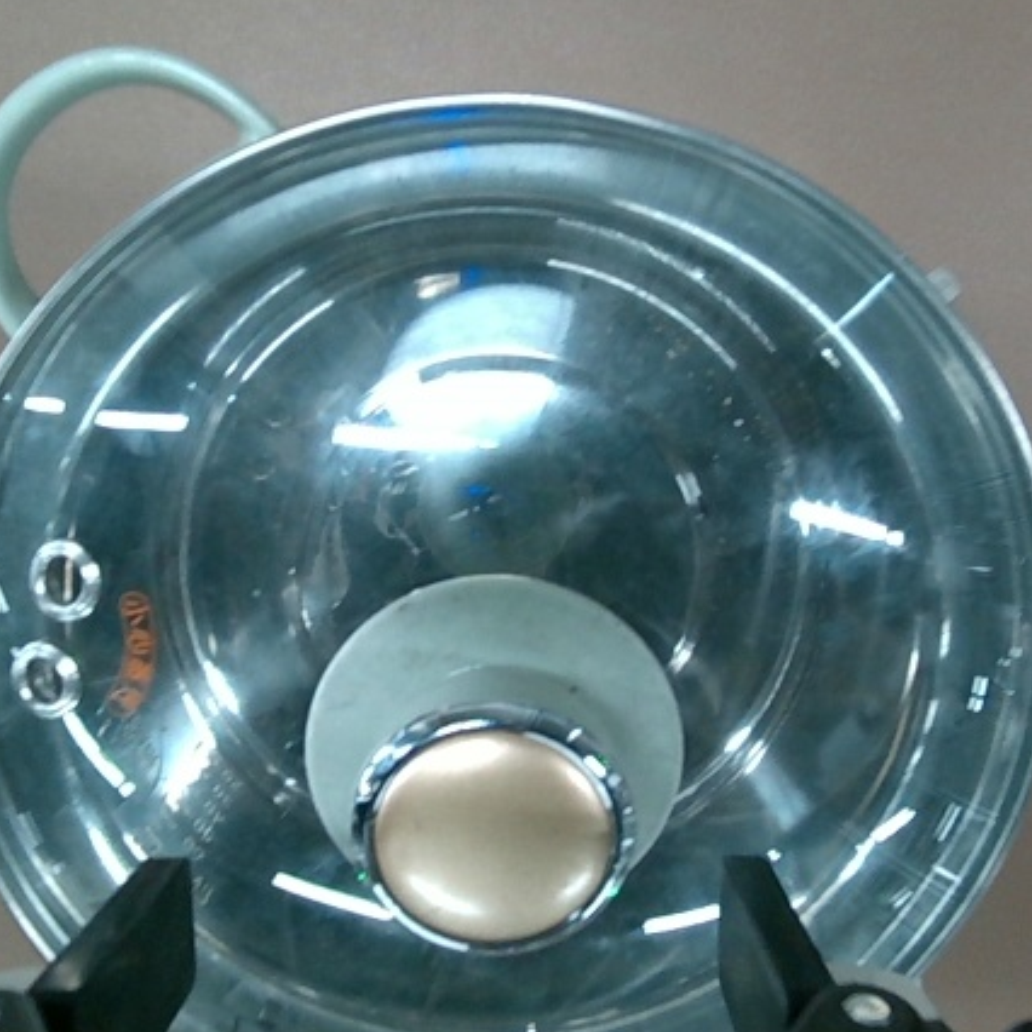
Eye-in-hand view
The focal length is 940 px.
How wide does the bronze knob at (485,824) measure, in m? 0.062 m
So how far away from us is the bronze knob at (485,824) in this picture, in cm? 15.1 cm
